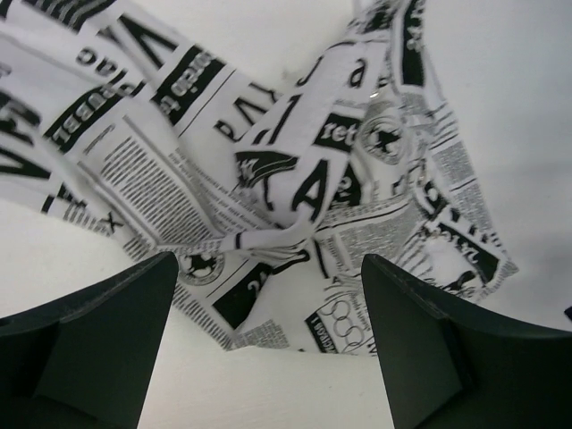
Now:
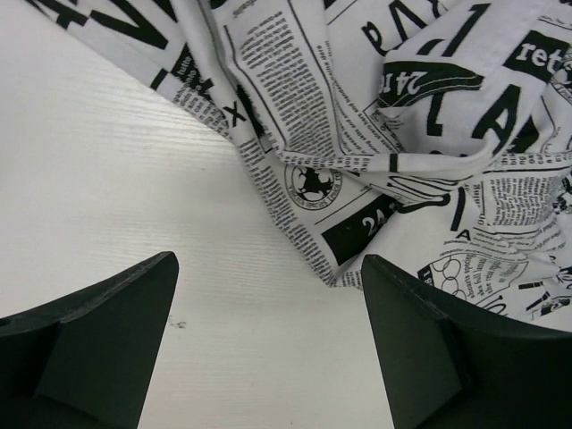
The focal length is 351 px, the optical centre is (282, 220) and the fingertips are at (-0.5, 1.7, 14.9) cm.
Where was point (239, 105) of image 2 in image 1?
[114, 215]
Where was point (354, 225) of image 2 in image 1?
[239, 292]
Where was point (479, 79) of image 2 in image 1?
[294, 161]
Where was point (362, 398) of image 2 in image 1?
out of view
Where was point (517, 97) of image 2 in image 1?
[325, 169]
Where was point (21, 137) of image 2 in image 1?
out of view
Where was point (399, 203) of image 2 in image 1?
[270, 266]
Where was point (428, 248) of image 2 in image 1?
[310, 298]
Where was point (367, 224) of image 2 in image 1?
[253, 288]
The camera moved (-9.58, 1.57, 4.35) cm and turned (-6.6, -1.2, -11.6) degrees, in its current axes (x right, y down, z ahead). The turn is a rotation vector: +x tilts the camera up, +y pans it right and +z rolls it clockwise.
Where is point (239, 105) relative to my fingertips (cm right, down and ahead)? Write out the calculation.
Same point in image 1: (114, 215)
Lens distortion: small
Without the rotation = (114, 215) rotated by (6.6, 1.2, 11.6) degrees = (129, 142)
Shift in x = 129 - 239 = -110 px
Pixels from centre = 129 - 282 = -153 px
Depth = (focal length * move right - pixels from centre * move ahead) / shift = (351 * (-9.58) - (-153) * 4.35) / (-110) = (-3362.58 - (-665.55)) / (-110) = -2697.03 / (-110) = 24.5 cm
Right of the camera = (x - centre x) * depth / focal length = (239 - 282) * 24.5 / 351 = -3.0 cm
Down from the camera = (y - centre y) * depth / focal length = (105 - 220) * 24.5 / 351 = -8.0 cm
From the fingertips = (right, down, depth) - fingertips = (-3.0, -8.0, 24.5) - (-0.5, 1.7, 14.9) = (-2.5, -9.7, 9.6) cm
Between the fingers? no
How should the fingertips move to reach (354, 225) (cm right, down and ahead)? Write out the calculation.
Same point in image 1: (239, 292)
Lens distortion: small
Without the rotation = (239, 292) rotated by (6.6, 1.2, 11.6) degrees = (238, 242)
Shift in x = 238 - 354 = -116 px
Pixels from centre = 238 - 282 = -44 px
Depth = (focal length * move right - pixels from centre * move ahead) / shift = (351 * (-9.58) - (-44) * 4.35) / (-116) = (-3362.58 - (-191.4)) / (-116) = -3171.18 / (-116) = 27.3 cm
Right of the camera = (x - centre x) * depth / focal length = (354 - 282) * 27.3 / 351 = 5.6 cm
Down from the camera = (y - centre y) * depth / focal length = (225 - 220) * 27.3 / 351 = 0.4 cm
From the fingertips = (right, down, depth) - fingertips = (5.6, 0.4, 27.3) - (-0.5, 1.7, 14.9) = (6.1, -1.3, 12.4) cm
Between the fingers? no
